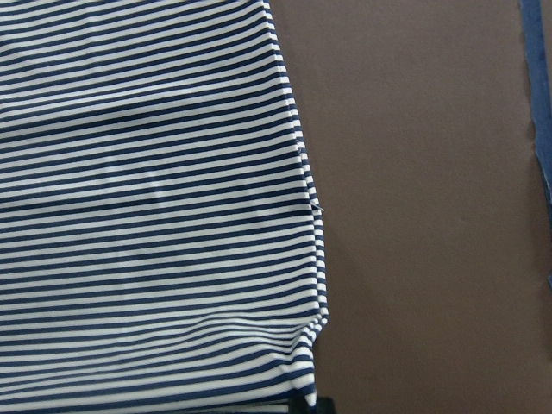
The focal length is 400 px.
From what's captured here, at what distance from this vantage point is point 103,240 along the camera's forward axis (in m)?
0.23

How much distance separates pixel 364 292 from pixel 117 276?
0.14 m

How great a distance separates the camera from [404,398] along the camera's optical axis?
0.21m

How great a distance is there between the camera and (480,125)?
8.34 inches

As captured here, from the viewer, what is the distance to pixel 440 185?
21.2cm

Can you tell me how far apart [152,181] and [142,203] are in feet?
0.04

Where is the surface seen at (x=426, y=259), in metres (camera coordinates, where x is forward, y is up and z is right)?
(0.211, -0.028, 0.079)

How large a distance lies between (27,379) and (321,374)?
0.531 feet

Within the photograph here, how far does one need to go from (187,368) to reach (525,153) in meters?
0.20

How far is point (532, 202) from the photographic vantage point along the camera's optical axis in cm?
20.6

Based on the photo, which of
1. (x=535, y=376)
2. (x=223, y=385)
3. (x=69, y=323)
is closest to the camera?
(x=223, y=385)

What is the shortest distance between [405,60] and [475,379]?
0.565 ft

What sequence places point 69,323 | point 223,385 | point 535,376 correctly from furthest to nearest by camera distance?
1. point 69,323
2. point 535,376
3. point 223,385

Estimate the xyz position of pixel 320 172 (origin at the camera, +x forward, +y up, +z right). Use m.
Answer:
(0.220, 0.019, 0.024)

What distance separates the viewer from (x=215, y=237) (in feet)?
0.73

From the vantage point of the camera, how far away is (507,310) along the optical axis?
0.672 ft

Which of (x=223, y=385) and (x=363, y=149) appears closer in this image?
(x=223, y=385)

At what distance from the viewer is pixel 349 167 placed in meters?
0.22

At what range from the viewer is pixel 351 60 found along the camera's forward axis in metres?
0.22

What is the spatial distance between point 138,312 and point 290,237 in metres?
0.10

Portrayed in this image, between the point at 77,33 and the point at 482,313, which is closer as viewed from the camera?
the point at 482,313

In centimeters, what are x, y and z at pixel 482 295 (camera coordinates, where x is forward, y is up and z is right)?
(20.7, -4.7, 10.6)
